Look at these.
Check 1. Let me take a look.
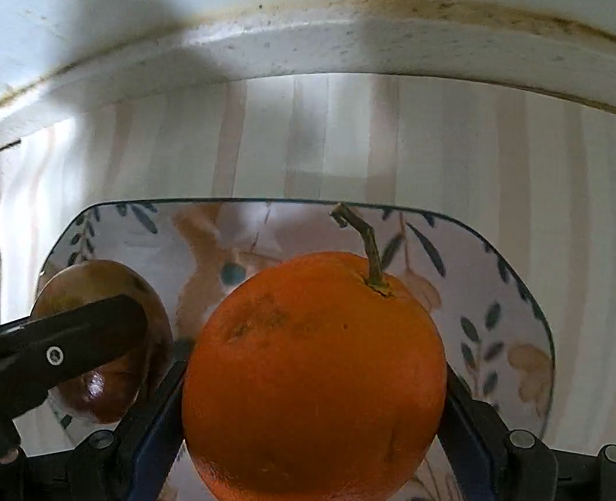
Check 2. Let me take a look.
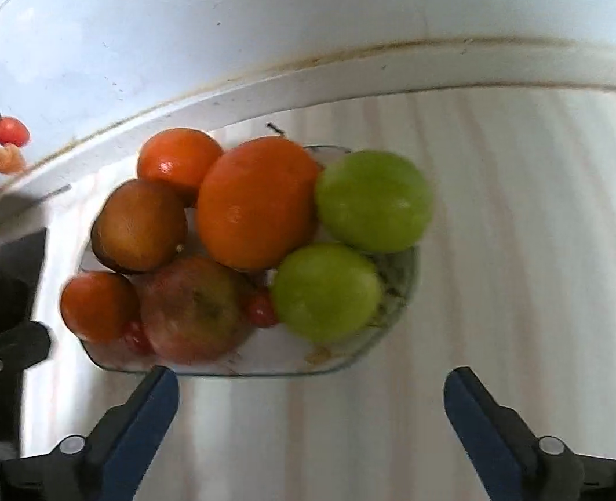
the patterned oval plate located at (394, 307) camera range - 19 centimeters
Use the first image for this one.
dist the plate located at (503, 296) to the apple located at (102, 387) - 15 centimeters
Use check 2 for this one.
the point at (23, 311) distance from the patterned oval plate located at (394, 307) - 40 centimeters
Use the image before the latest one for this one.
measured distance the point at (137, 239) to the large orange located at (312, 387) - 14 centimeters
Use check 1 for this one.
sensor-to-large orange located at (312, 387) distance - 7 centimeters
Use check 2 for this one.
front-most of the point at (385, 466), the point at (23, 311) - the point at (385, 466)
